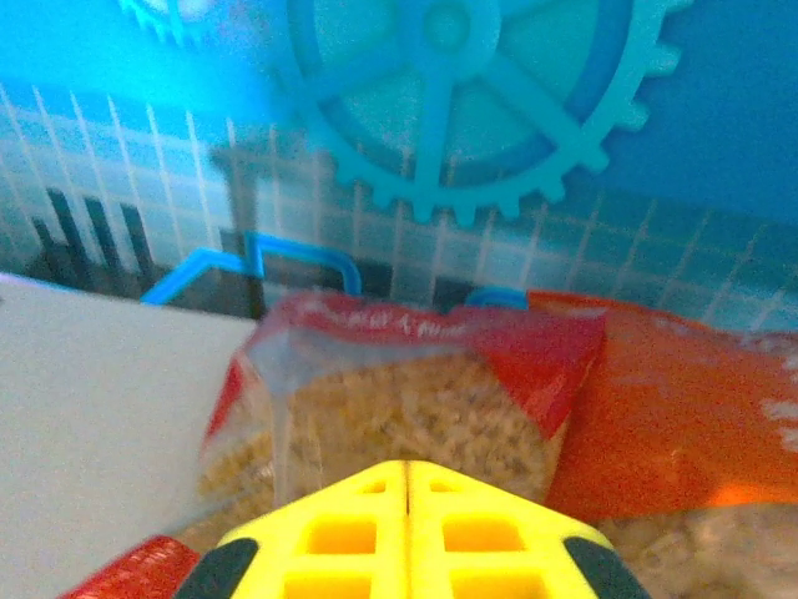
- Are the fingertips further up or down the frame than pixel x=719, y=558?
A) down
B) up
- B) up
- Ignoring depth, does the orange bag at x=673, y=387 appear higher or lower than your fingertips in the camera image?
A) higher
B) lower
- A) higher
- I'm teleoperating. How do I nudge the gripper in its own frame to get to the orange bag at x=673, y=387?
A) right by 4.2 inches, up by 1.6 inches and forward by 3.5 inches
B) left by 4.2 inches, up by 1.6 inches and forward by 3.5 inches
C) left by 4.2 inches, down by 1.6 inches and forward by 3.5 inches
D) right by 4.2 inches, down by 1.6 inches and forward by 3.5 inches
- D) right by 4.2 inches, down by 1.6 inches and forward by 3.5 inches
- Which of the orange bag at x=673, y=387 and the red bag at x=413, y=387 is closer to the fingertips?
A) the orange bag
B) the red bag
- B) the red bag
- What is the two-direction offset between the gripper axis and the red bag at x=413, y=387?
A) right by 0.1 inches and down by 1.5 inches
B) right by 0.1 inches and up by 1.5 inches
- A) right by 0.1 inches and down by 1.5 inches
